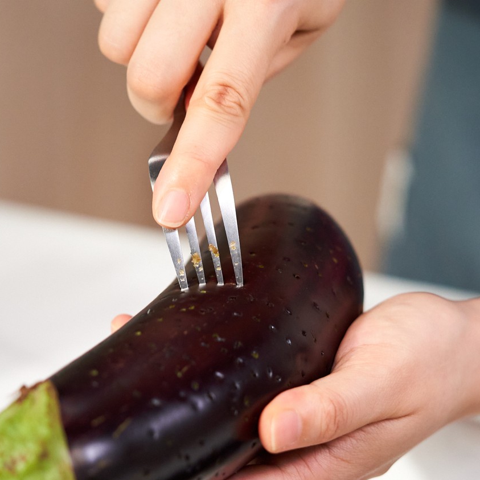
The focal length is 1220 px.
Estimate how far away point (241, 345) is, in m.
0.453
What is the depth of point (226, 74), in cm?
50.0
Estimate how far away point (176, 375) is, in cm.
43.5
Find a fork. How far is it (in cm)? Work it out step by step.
Position in the image: (206, 214)
Edges: (177, 103), (220, 284)
Size in the image = √((220 − 177)² + (284 − 103)²) = 186 px
True size ≈ 7.5 cm
Distance from the camera = focal length × true size / size in the image = 1220 × 7.5 / 186 = 49.2 cm
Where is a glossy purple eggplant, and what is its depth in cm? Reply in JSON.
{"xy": [173, 388], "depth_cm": 43.1}
